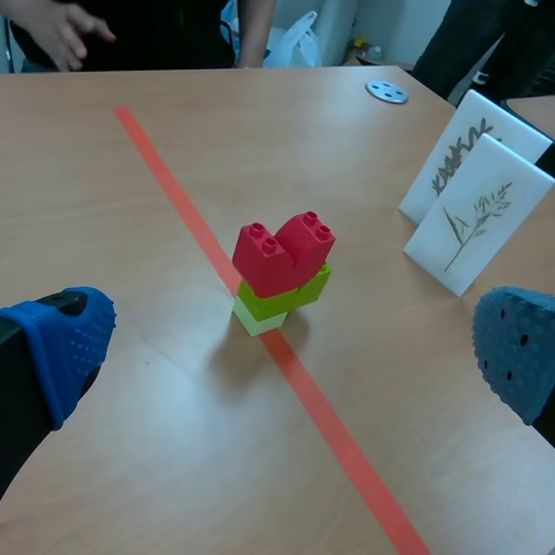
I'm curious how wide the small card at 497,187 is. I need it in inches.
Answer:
2.8 in, roughly.
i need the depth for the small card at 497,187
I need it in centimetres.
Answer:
Around 39.6 cm.
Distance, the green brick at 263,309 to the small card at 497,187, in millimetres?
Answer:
~237 mm
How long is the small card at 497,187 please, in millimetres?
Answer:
My estimate is 140 mm.
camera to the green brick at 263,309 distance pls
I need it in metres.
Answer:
0.345 m or so.
